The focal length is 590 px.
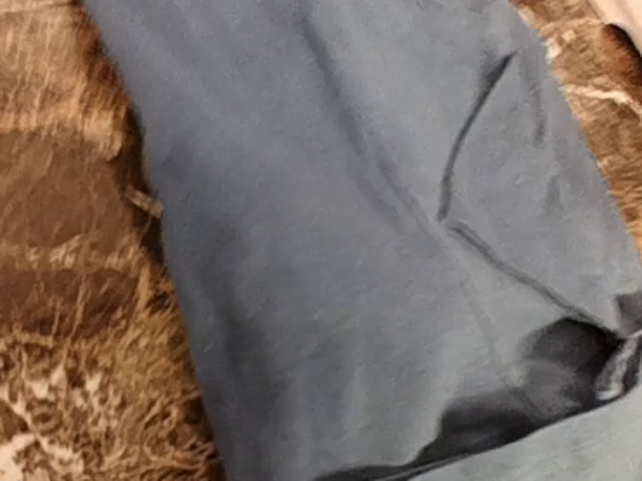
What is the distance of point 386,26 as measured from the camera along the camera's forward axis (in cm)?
24.5

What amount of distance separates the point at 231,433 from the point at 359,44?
0.519 ft

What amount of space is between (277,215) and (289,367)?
0.04m

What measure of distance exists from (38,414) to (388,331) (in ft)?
0.34

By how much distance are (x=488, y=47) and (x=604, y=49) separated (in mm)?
179

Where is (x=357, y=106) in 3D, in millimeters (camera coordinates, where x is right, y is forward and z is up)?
(14, 218, 50)

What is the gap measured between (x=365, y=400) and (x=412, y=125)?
0.12m

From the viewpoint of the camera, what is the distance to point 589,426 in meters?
0.19

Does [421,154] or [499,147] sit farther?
[499,147]

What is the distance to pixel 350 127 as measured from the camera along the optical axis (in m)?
0.21

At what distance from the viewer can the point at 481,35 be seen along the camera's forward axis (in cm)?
27.7

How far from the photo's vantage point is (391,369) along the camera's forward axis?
0.17m

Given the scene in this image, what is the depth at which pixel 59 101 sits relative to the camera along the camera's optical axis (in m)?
0.18

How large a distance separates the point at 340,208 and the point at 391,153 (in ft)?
0.14

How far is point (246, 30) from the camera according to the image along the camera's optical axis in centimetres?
20.7

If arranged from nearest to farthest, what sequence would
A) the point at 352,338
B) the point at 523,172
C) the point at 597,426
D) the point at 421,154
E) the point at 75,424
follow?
the point at 75,424, the point at 352,338, the point at 597,426, the point at 421,154, the point at 523,172

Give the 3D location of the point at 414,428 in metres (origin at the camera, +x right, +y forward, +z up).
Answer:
(0.029, 0.171, -0.056)

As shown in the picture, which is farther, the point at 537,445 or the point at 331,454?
the point at 537,445

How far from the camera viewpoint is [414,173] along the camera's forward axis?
0.725 feet

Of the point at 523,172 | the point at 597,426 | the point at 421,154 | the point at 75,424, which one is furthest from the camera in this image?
the point at 523,172

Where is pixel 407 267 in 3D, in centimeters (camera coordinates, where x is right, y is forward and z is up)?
(2.8, 19.4, -0.9)

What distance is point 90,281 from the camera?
16.3 cm
